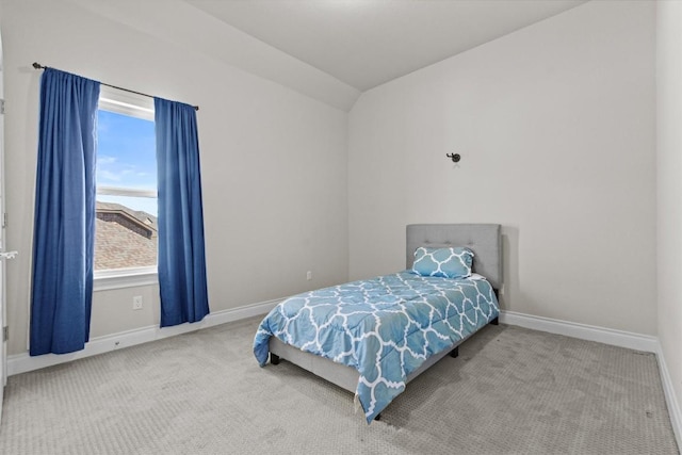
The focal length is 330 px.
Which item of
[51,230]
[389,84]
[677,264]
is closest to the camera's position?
[677,264]

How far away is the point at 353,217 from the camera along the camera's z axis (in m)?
4.87

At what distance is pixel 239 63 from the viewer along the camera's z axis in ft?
11.8

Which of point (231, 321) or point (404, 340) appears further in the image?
point (231, 321)

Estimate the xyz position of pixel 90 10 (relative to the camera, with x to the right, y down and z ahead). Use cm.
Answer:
(-201, -174, 263)

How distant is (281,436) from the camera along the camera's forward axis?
1648 mm

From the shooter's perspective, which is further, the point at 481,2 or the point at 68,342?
the point at 481,2

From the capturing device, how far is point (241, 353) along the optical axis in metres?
2.70

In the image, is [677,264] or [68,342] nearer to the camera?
[677,264]

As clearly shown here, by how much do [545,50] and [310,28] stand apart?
2278mm

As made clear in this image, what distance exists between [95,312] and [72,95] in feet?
5.62

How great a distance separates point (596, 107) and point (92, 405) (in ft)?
14.3

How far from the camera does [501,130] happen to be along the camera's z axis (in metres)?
3.43

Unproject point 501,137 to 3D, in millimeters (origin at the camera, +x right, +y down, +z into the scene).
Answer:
(1677, -936, 3434)

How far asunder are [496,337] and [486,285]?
475 millimetres

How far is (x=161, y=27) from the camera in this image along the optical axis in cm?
295

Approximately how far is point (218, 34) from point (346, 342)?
10.2 feet

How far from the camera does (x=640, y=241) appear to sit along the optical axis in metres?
2.69

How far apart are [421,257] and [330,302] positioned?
5.16 ft

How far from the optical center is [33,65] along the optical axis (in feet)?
7.72

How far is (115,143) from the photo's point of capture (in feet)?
9.68

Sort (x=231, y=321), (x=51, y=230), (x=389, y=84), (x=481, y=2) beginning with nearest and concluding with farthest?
1. (x=51, y=230)
2. (x=481, y=2)
3. (x=231, y=321)
4. (x=389, y=84)

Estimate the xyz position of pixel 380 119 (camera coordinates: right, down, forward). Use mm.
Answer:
(548, -1476, 4504)
